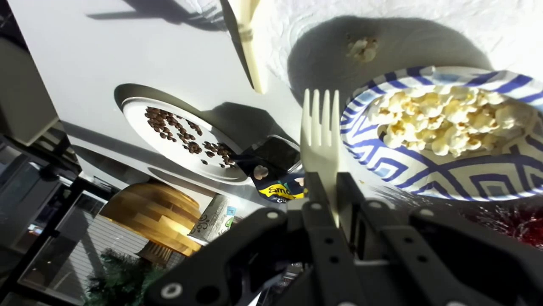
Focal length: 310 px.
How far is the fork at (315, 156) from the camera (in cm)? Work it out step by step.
Real size ≈ 2.3 cm
Edge pixels: (300, 156), (339, 158)
Size in pixels = sqrt((339 - 300)^2 + (158 - 156)^2) = 39 px
Depth = focal length * real size / size in pixels = 310 * 2.3 / 39 = 18.3 cm
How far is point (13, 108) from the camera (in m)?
1.307
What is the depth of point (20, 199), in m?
3.765
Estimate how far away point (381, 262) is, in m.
0.097
